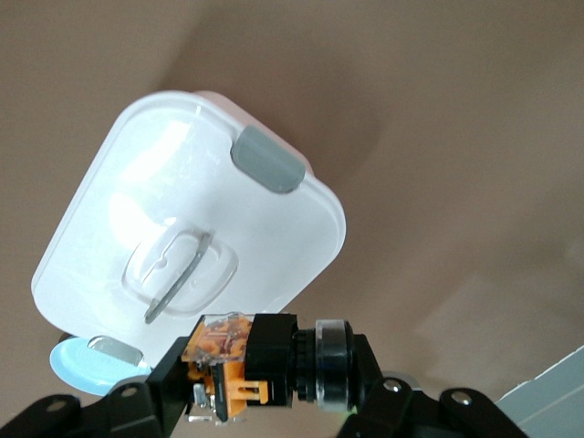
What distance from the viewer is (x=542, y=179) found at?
488 mm

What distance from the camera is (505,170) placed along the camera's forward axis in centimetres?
47.8

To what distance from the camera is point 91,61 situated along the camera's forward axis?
398 millimetres

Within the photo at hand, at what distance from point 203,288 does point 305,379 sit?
0.877 feet

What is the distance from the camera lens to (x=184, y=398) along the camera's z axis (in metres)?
0.14

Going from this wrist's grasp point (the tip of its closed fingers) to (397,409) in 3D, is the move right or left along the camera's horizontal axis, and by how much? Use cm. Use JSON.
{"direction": "right", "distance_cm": 4.0}

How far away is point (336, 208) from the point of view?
33.2 cm

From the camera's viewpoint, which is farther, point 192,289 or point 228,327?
point 192,289

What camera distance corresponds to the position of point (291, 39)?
390 millimetres

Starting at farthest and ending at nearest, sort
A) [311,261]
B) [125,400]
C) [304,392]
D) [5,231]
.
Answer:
1. [5,231]
2. [311,261]
3. [304,392]
4. [125,400]

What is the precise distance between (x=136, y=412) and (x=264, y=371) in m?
0.04

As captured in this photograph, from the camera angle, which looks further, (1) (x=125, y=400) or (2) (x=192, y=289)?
(2) (x=192, y=289)

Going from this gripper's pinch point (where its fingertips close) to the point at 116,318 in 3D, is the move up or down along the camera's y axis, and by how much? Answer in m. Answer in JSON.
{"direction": "down", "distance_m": 0.052}

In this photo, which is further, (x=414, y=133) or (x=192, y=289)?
(x=414, y=133)

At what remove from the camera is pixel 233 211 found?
0.33 meters

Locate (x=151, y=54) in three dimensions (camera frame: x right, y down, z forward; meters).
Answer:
(-0.161, -0.188, 0.395)

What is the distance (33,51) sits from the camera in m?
0.39

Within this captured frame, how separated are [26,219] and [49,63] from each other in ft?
0.76

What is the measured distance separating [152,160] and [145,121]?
0.03 meters

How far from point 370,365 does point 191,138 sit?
22.9 cm

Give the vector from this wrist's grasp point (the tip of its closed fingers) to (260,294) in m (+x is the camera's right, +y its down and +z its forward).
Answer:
(-0.025, 0.021, 0.221)

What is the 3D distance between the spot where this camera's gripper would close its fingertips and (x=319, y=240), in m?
0.19

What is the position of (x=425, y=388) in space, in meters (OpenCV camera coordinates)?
(0.281, 0.358, 0.747)

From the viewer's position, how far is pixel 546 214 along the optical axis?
0.52 m

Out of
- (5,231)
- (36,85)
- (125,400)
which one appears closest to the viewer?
(125,400)

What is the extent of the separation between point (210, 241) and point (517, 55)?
404 mm

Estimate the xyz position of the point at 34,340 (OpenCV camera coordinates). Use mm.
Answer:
(-475, 220, 640)
